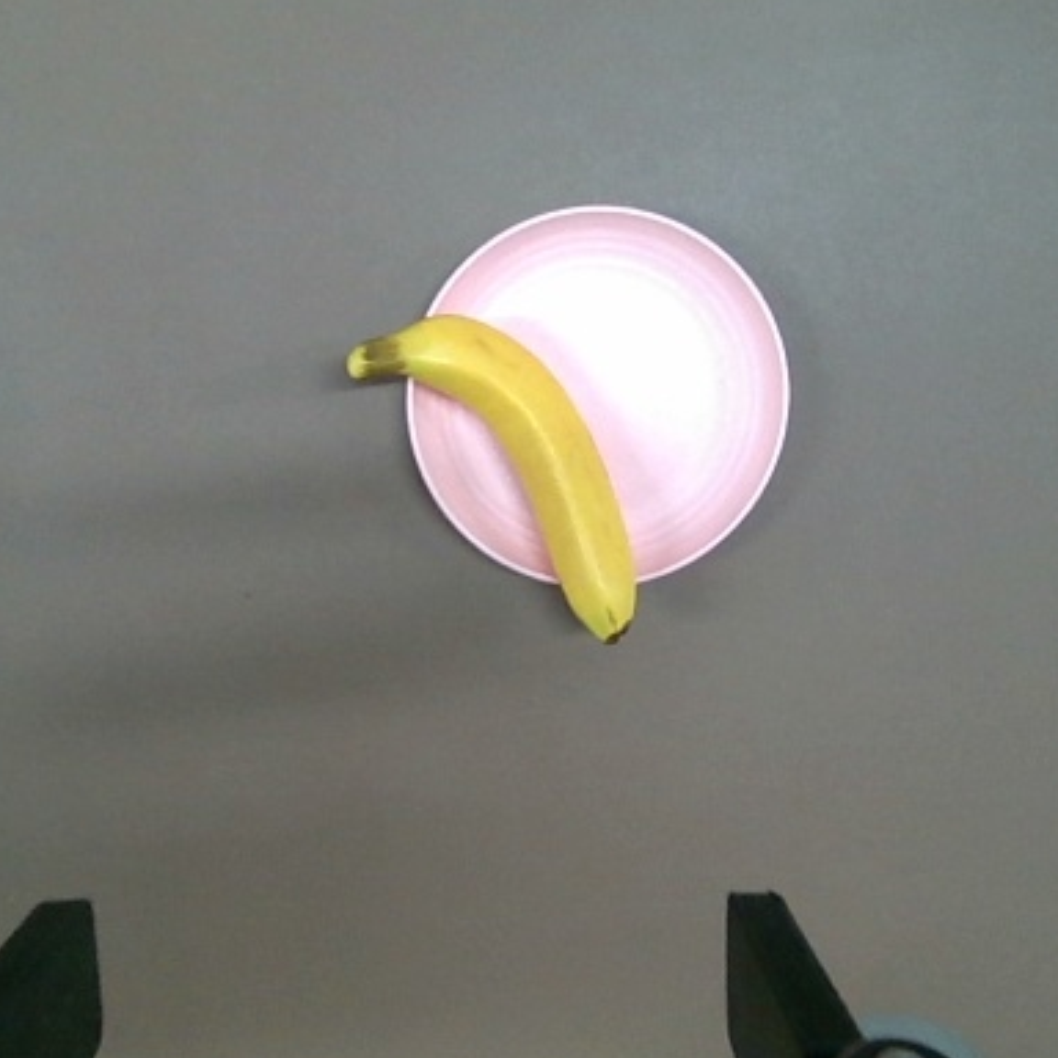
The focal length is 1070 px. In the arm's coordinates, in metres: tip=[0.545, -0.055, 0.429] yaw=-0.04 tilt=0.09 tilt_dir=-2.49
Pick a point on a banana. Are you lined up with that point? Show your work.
Banana: pixel (450, 354)
Going straight down, the gripper lands at: (511, 500)
Offset right in the picture: about -0.028 m
Offset up in the picture: about 0.078 m
Picture right, in the arm's axes = (cos(yaw), sin(yaw)) = (cos(-0.04), sin(-0.04)) = (0.999, -0.040)
Picture up, in the arm's axes = (-sin(yaw), cos(yaw)) = (0.040, 0.999)
Move = offset right * picture right + offset up * picture up = -0.028 * (0.999, -0.040) + 0.078 * (0.040, 0.999) = (-0.025, 0.079) m
New position = tip + move = (0.545, -0.055) + (-0.025, 0.079) = (0.520, 0.024) m
Distance to move = sqrt((-0.025)^2 + 0.079^2) = 0.083 m
Lined up (within 0.02 m)? 0.083 >= 0.02, so no
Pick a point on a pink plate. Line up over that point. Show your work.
Pink plate: pixel (651, 326)
Going straight down, the gripper lands at: (511, 500)
Offset right in the picture: about 0.073 m
Offset up in the picture: about 0.091 m
Picture right, in the arm's axes = (cos(yaw), sin(yaw)) = (cos(-0.04), sin(-0.04)) = (0.999, -0.040)
Picture up, in the arm's axes = (-sin(yaw), cos(yaw)) = (0.040, 0.999)
Move = offset right * picture right + offset up * picture up = 0.073 * (0.999, -0.040) + 0.091 * (0.040, 0.999) = (0.077, 0.088) m
New position = tip + move = (0.545, -0.055) + (0.077, 0.088) = (0.622, 0.033) m
Distance to move = sqrt(0.077^2 + 0.088^2) = 0.117 m
Already lined up (within 0.02 m)? 0.117 >= 0.02, so no
